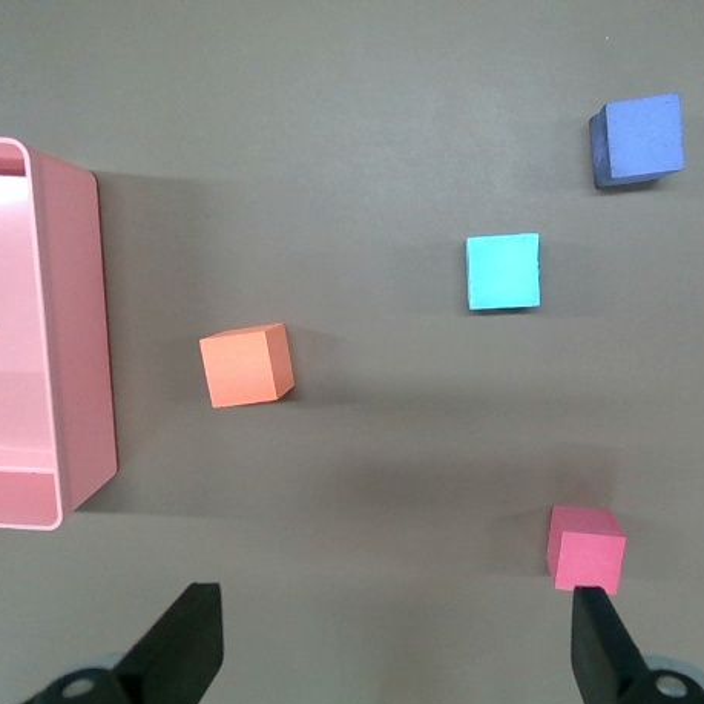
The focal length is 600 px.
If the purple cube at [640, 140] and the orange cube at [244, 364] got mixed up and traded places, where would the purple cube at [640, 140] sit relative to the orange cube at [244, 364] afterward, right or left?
Left
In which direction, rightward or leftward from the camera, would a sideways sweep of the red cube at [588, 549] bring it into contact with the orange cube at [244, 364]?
Leftward
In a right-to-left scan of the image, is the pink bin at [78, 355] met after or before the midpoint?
After
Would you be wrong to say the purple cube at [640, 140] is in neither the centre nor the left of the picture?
No
